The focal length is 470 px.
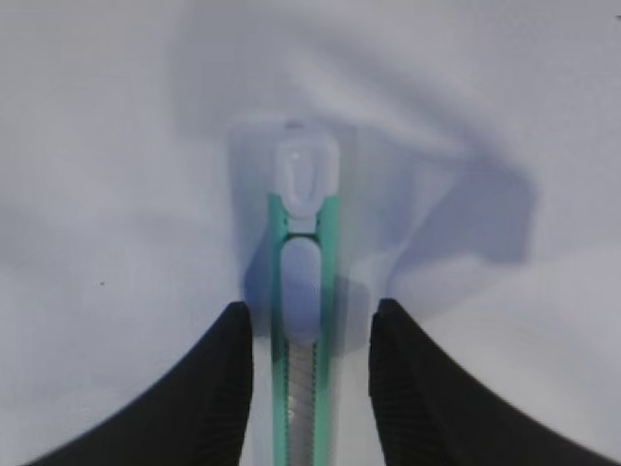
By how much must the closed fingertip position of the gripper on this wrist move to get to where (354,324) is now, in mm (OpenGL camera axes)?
(12, -3, -4)

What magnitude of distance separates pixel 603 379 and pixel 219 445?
10.7 centimetres

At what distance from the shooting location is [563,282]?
0.393 feet

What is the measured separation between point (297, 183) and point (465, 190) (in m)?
0.041

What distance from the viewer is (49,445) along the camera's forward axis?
5.62 inches

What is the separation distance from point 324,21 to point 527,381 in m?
0.108

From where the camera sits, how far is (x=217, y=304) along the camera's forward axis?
123mm

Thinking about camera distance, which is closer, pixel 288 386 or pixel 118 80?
pixel 118 80

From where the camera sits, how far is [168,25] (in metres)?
0.098

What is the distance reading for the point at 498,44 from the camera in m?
0.098

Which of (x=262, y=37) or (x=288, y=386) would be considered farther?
(x=288, y=386)

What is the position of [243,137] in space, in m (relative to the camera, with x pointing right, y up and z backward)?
(-0.016, 0.017, -0.106)

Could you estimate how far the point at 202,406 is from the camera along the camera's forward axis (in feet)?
0.244

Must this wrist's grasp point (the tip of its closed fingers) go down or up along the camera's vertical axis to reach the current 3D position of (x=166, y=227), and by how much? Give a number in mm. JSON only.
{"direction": "up", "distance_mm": 22}

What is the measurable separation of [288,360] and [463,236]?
2.08 inches

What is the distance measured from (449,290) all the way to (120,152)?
8.6 centimetres

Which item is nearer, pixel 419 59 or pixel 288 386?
pixel 419 59

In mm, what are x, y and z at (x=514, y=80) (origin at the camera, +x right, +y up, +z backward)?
(43, 28, -101)

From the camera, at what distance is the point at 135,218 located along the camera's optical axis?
11.4cm

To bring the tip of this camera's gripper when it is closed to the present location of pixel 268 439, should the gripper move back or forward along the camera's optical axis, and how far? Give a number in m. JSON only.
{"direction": "forward", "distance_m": 0.019}

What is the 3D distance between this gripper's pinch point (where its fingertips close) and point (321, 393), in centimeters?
2.2

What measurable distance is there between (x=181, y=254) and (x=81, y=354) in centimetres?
4.3

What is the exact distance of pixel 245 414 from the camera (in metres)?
0.110

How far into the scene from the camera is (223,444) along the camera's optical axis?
0.088 m

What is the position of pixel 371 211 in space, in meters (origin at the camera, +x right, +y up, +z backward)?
(0.014, 0.001, -0.113)
